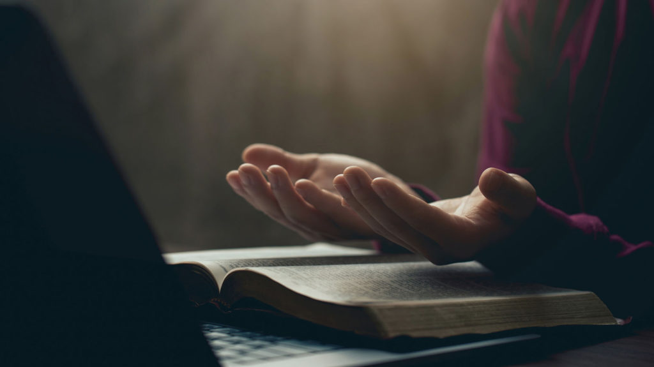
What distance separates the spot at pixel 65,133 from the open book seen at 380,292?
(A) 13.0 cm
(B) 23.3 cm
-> B
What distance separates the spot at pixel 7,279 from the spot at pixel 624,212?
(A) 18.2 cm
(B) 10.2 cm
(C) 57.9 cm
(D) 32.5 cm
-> C
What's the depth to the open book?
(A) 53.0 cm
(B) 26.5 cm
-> A
